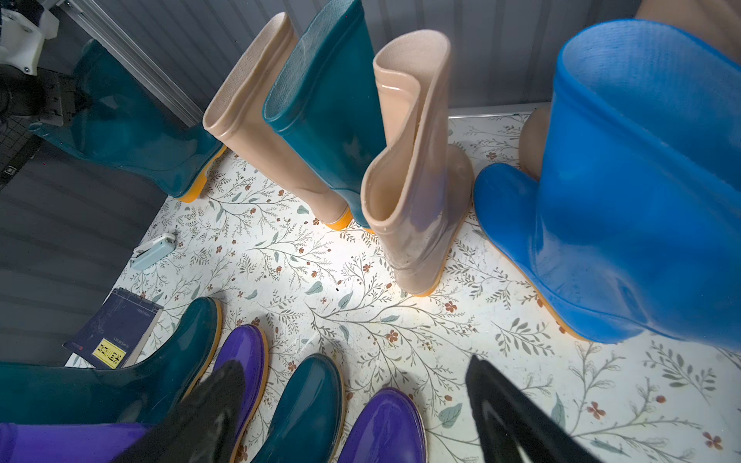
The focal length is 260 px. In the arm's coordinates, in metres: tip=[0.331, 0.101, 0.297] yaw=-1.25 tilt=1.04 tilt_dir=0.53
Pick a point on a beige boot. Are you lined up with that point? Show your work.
Beige boot: at (418, 180)
Where the gripper would land if lowered straight down: (432, 389)
Error right in the image ≈ 0.028 m, ignoring height (the point only appears left of the landing spot because of the viewpoint)
Error up in the image ≈ 0.098 m
Image right, in the arm's axes = (cos(yaw), sin(yaw)) = (cos(-1.25), sin(-1.25)) = (0.315, -0.949)
Image up, in the arm's axes = (-sin(yaw), cos(yaw)) = (0.949, 0.315)
Move = error right × image right + error up × image up = 0.028 × (0.315, -0.949) + 0.098 × (0.949, 0.315) = (0.102, 0.004) m
Target = tip + move = (0.331, 0.101) + (0.102, 0.004) = (0.433, 0.105) m
Distance to move = √(0.102² + 0.004²) = 0.102 m
Lined up (within 0.02 m)? 0.102 ≥ 0.02, so no
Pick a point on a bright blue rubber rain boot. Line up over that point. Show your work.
Bright blue rubber rain boot: at (621, 237)
Where the gripper would land if lowered straight down: (432, 389)
Error right in the image ≈ 0.139 m
Error up in the image ≈ 0.071 m
Image right, in the arm's axes = (cos(yaw), sin(yaw)) = (cos(-1.25), sin(-1.25)) = (0.315, -0.949)
Image up, in the arm's axes = (-sin(yaw), cos(yaw)) = (0.949, 0.315)
Move = error right × image right + error up × image up = 0.139 × (0.315, -0.949) + 0.071 × (0.949, 0.315) = (0.111, -0.110) m
Target = tip + move = (0.331, 0.101) + (0.111, -0.110) = (0.442, -0.009) m
Distance to move = √(0.111² + (-0.110)²) = 0.156 m
Lined up already (within 0.02 m)? 0.156 ≥ 0.02, so no
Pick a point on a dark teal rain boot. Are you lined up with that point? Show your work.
Dark teal rain boot: at (322, 107)
Where the gripper would land if lowered straight down: (432, 389)
Error right in the image ≈ -0.054 m
Error up in the image ≈ 0.218 m
Image right, in the arm's axes = (cos(yaw), sin(yaw)) = (cos(-1.25), sin(-1.25)) = (0.315, -0.949)
Image up, in the arm's axes = (-sin(yaw), cos(yaw)) = (0.949, 0.315)
Move = error right × image right + error up × image up = -0.054 × (0.315, -0.949) + 0.218 × (0.949, 0.315) = (0.190, 0.120) m
Target = tip + move = (0.331, 0.101) + (0.190, 0.120) = (0.521, 0.221) m
Distance to move = √(0.190² + 0.120²) = 0.225 m
Lined up (within 0.02 m)? 0.225 ≥ 0.02, so no
